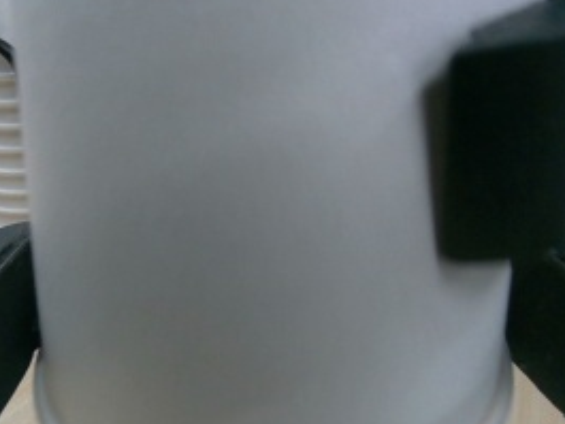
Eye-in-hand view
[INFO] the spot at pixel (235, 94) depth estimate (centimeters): 5
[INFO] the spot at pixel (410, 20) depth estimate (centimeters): 5
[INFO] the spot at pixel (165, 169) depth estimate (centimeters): 5
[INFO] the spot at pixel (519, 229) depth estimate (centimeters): 6
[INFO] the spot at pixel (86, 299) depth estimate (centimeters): 6
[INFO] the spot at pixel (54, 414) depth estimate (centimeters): 7
